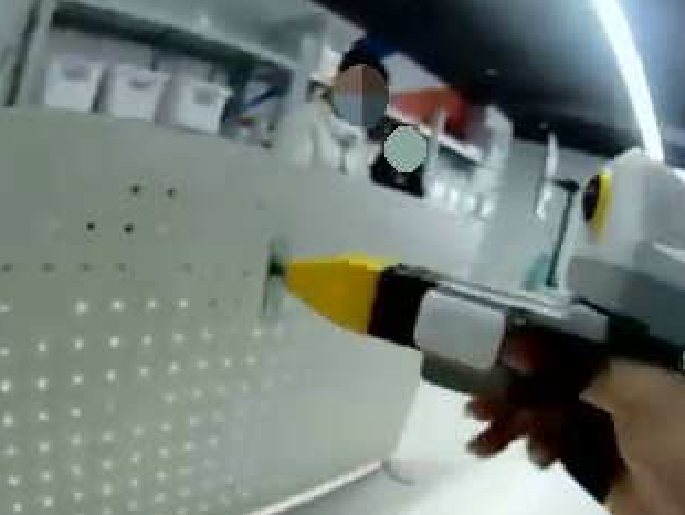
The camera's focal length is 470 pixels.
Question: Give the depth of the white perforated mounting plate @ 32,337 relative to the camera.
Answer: About 24.0 centimeters.

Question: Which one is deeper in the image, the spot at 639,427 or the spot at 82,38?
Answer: The spot at 82,38, by depth.

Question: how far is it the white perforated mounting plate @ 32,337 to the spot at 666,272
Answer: Straight line: 32.2 centimeters.

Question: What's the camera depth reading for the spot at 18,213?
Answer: Depth: 21.9 centimeters.

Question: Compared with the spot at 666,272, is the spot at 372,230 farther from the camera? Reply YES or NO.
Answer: YES.

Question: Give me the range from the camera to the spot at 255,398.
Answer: Approximately 40.2 centimeters.

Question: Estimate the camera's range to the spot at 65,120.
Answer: Depth: 22.7 centimeters.

